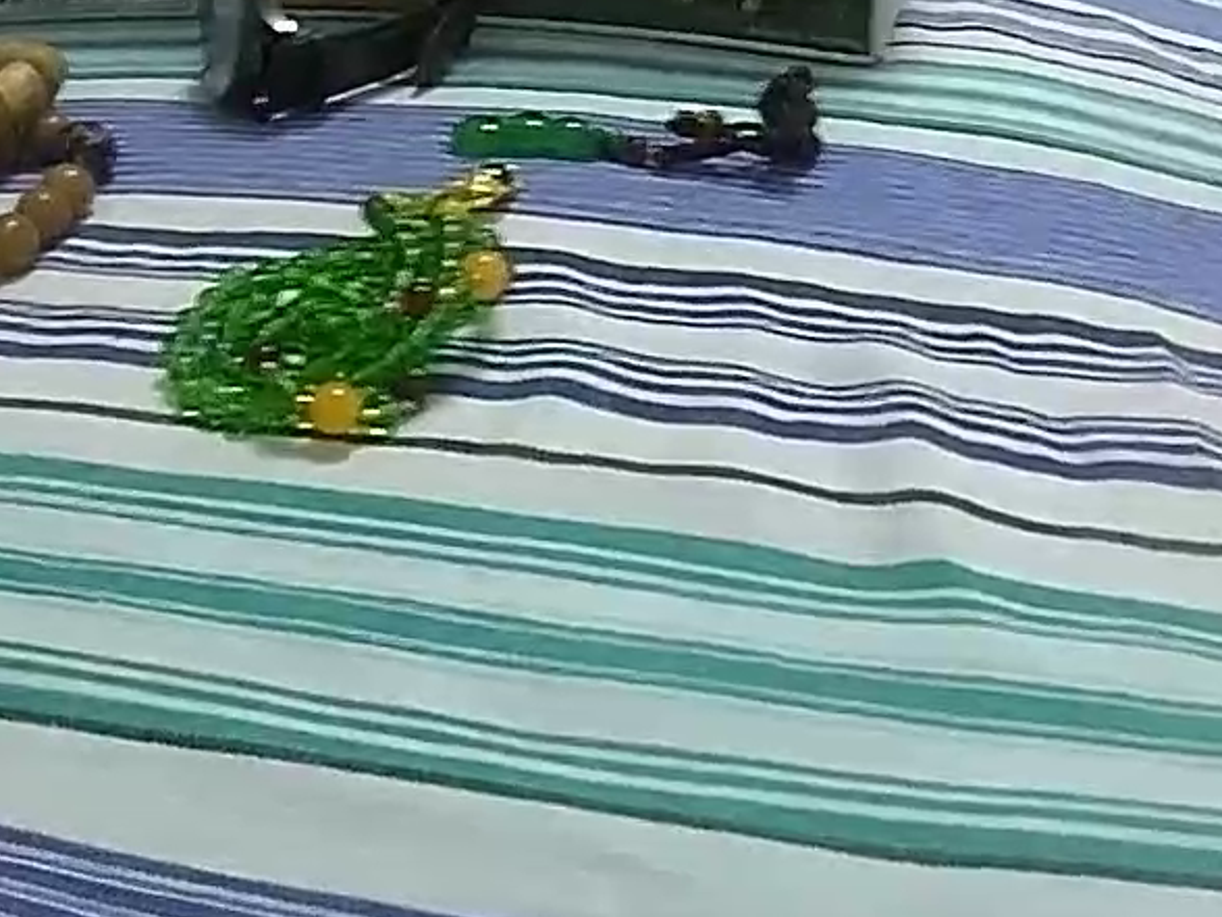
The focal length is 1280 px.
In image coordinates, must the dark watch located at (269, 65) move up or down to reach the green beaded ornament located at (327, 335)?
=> down
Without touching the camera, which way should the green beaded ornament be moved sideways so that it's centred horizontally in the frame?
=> right
